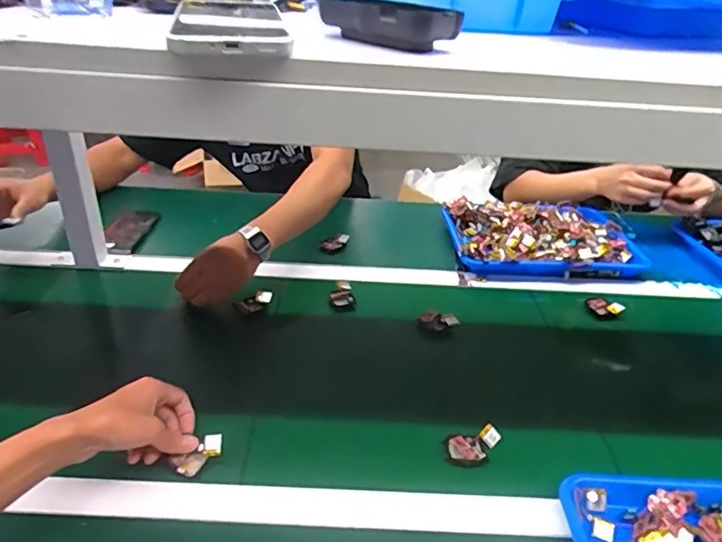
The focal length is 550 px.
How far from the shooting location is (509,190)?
1209 millimetres

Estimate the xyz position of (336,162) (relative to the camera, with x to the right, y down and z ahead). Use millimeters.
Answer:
(-41, -181, 912)

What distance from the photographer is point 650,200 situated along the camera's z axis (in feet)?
3.354

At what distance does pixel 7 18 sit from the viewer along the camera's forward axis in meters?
0.464

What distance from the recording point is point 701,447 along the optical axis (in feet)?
2.076

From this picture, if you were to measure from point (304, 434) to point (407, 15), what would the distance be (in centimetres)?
45.3

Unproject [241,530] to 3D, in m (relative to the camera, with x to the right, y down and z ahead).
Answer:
(-0.113, 0.245, 0.518)

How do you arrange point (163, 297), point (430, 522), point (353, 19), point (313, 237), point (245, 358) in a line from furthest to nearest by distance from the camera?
point (313, 237) → point (163, 297) → point (245, 358) → point (430, 522) → point (353, 19)

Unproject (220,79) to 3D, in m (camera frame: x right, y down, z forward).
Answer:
(-0.091, -0.123, 0.352)

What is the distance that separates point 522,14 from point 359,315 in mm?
477

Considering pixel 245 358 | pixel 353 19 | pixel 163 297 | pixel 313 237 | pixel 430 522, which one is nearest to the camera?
pixel 353 19

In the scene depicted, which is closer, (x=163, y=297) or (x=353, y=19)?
(x=353, y=19)

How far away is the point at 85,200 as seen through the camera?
101.3cm

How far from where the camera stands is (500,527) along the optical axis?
531 millimetres

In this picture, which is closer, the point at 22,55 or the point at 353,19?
the point at 22,55

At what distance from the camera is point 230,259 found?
2.574 feet

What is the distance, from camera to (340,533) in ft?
1.692

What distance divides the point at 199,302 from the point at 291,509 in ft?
1.166

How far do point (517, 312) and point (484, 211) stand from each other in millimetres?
228

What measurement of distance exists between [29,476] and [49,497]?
92mm

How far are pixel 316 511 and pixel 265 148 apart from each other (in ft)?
2.642

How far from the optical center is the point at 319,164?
91.8cm
